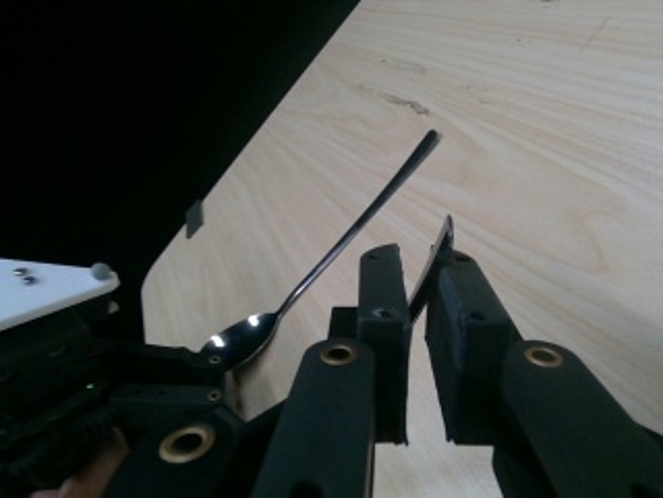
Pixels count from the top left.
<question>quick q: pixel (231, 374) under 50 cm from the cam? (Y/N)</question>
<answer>Y</answer>
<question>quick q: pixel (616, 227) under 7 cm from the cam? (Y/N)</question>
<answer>N</answer>
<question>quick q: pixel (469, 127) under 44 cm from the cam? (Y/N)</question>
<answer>Y</answer>
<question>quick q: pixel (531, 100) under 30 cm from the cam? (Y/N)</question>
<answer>Y</answer>
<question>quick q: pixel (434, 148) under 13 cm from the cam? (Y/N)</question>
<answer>N</answer>
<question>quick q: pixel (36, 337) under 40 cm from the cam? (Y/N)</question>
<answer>Y</answer>
